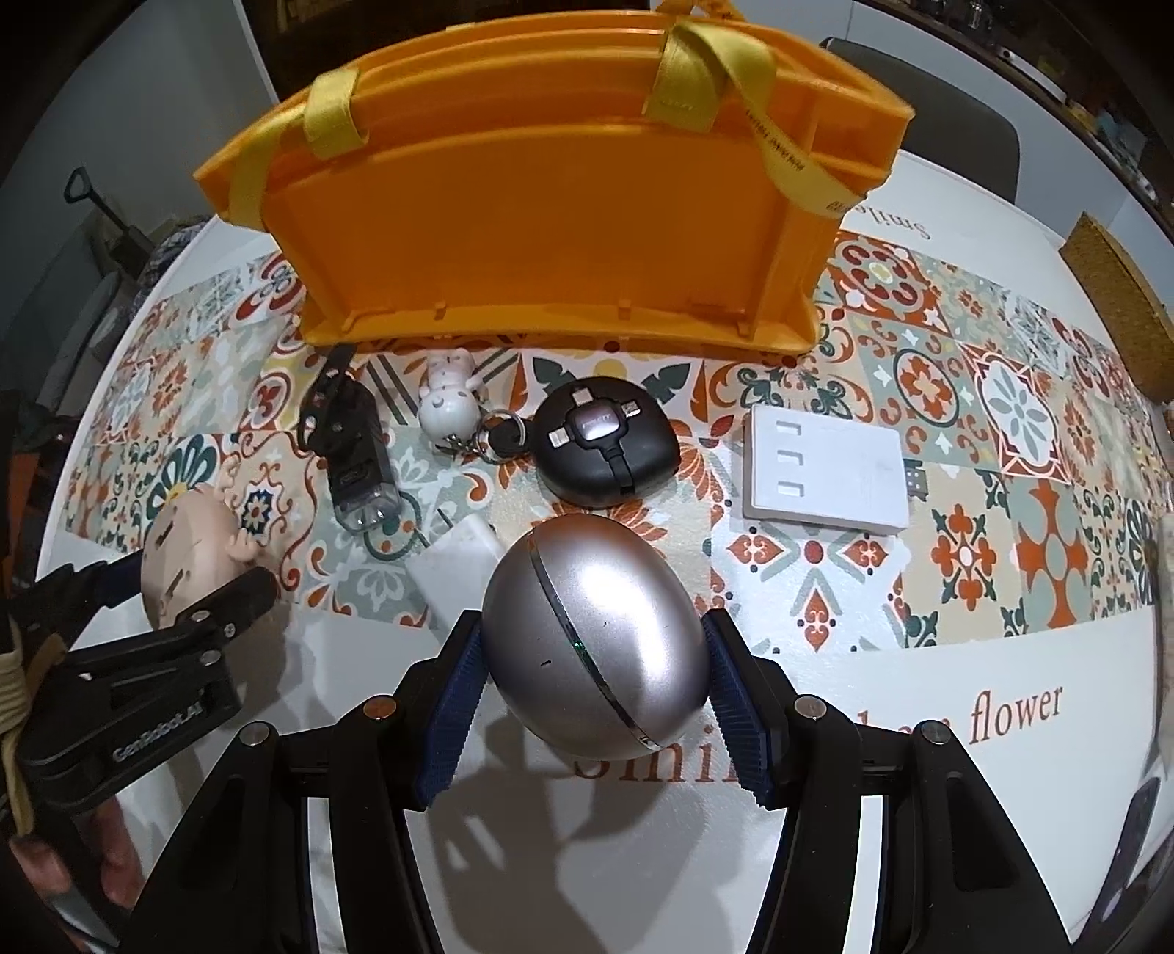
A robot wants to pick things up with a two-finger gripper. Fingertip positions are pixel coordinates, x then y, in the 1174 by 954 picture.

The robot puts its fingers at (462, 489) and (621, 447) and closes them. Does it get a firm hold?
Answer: No

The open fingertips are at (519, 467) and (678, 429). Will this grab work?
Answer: Yes

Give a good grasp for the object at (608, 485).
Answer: [[510, 458], [698, 445]]

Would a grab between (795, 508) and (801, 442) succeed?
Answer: No

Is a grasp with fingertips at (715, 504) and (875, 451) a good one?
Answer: No

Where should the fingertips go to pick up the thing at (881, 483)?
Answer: [[817, 412], [825, 554]]

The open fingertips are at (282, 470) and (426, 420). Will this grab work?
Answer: Yes

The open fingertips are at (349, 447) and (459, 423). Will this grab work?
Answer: No

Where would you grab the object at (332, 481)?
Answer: [[303, 459], [400, 430]]

